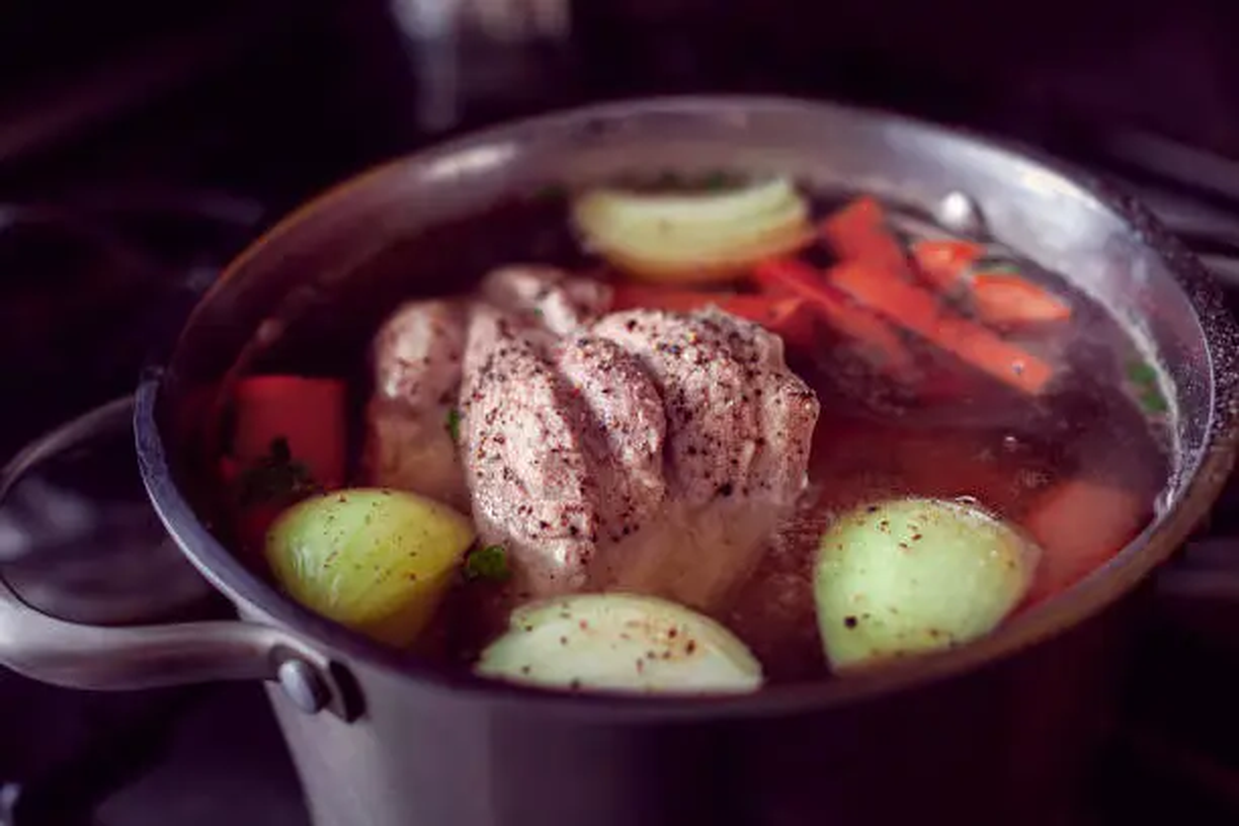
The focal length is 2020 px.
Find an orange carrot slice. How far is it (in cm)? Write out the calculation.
Position in the image: (942, 326)
Edges: (833, 268), (1047, 383)
Apparent size = √((1047 − 833)² + (383 − 268)²) = 243 px
True size ≈ 6.7 cm
Depth = focal length × true size / apparent size = 2020 × 6.7 / 243 = 55.7 cm
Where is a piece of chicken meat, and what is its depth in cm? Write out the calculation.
Position in the image: (638, 452)
Edges: (468, 468), (808, 440)
Apparent size = √((808 − 468)² + (468 − 440)²) = 341 px
True size ≈ 8.2 cm
Depth = focal length × true size / apparent size = 2020 × 8.2 / 341 = 48.6 cm
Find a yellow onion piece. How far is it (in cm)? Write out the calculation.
Position in the image: (693, 229)
Edges: (582, 233), (810, 225)
Apparent size = √((810 − 582)² + (233 − 225)²) = 228 px
True size ≈ 6.8 cm
Depth = focal length × true size / apparent size = 2020 × 6.8 / 228 = 60.2 cm
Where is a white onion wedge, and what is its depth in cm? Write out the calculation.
Position in the image: (620, 648)
Edges: (490, 644), (760, 665)
Apparent size = √((760 − 490)² + (665 − 644)²) = 271 px
True size ≈ 6.0 cm
Depth = focal length × true size / apparent size = 2020 × 6.0 / 271 = 44.7 cm
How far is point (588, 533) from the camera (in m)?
0.474
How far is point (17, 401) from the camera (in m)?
0.675
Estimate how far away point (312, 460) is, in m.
0.527
